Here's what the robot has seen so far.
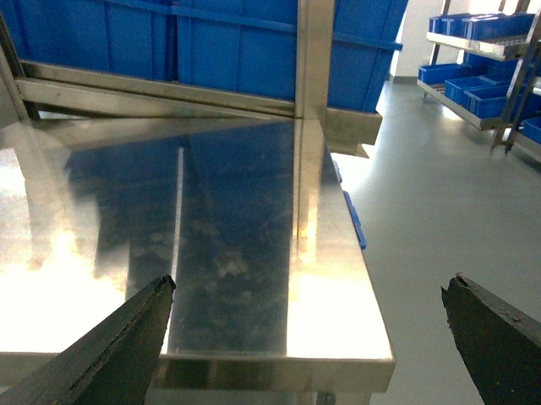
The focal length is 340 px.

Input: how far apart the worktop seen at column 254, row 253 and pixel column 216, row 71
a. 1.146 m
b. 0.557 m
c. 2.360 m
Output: b. 0.557 m
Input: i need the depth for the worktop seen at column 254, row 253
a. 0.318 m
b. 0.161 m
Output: a. 0.318 m
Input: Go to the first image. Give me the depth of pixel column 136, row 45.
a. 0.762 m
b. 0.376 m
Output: a. 0.762 m
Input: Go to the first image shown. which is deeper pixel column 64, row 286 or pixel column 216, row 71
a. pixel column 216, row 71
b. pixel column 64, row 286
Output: a. pixel column 216, row 71
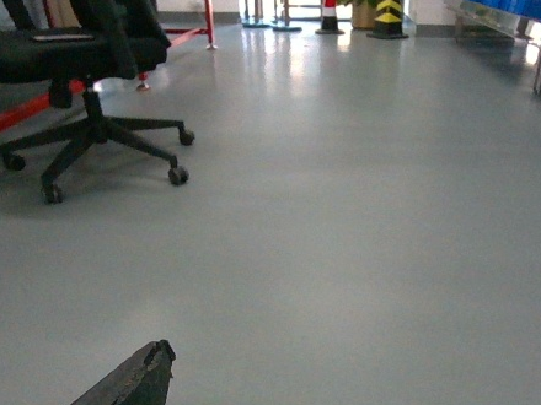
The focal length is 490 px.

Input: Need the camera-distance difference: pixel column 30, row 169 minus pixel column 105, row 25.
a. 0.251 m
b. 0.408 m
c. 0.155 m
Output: b. 0.408 m
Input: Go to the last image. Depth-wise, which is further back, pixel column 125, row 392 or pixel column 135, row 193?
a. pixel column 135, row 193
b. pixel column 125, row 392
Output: a. pixel column 135, row 193
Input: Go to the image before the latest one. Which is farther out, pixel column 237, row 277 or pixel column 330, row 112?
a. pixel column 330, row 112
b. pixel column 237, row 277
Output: a. pixel column 330, row 112
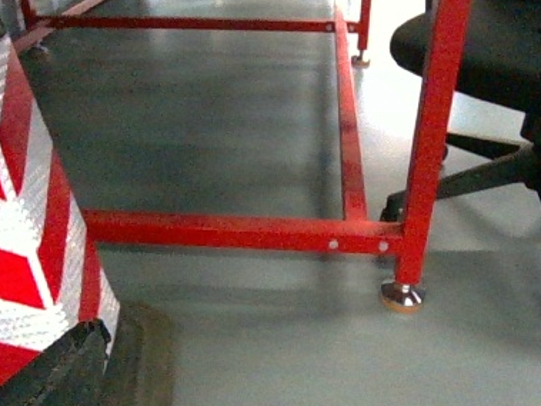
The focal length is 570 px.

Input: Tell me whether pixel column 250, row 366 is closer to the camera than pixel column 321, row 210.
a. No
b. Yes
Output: b. Yes
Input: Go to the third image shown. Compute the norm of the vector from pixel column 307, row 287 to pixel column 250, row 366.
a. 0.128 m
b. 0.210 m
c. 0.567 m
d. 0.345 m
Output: b. 0.210 m
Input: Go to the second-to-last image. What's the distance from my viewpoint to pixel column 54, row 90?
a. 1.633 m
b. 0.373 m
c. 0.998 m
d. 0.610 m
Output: a. 1.633 m
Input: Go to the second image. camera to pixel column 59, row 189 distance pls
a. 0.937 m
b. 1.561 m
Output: b. 1.561 m
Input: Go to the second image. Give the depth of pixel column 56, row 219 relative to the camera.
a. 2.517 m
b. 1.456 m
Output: b. 1.456 m
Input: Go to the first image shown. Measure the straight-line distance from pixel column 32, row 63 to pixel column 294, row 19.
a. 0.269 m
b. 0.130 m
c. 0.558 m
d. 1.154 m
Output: c. 0.558 m
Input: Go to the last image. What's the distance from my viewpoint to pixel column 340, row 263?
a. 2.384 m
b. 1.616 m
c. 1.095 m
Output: c. 1.095 m
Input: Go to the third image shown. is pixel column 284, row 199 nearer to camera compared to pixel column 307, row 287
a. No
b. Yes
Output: a. No
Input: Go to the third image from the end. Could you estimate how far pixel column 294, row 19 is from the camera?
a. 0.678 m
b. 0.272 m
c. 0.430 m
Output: a. 0.678 m
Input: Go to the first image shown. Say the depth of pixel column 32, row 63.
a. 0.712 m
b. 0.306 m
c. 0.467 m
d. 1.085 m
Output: a. 0.712 m
